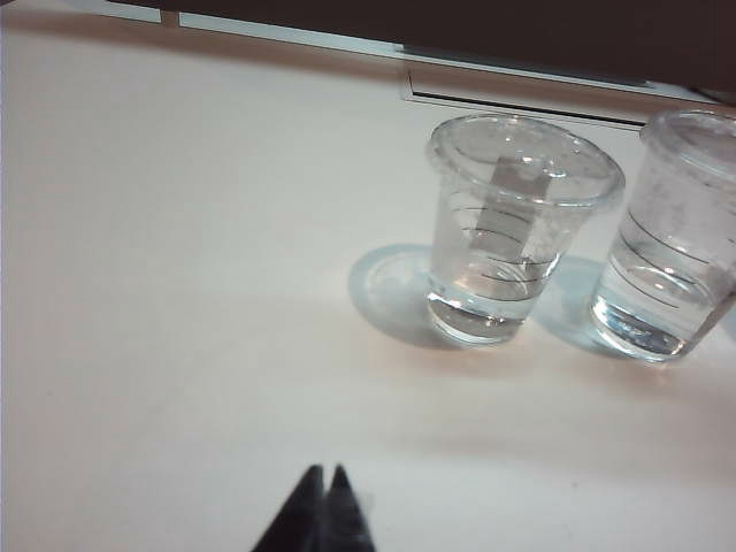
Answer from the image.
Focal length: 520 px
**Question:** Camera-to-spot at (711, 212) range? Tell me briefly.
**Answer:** 10 inches.

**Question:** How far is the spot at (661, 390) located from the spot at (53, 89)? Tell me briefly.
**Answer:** roughly 22 inches

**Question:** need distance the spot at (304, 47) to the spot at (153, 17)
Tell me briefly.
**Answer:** Best guess: 8 inches.

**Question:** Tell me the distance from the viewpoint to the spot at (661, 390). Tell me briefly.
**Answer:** Somewhere near 12 inches.

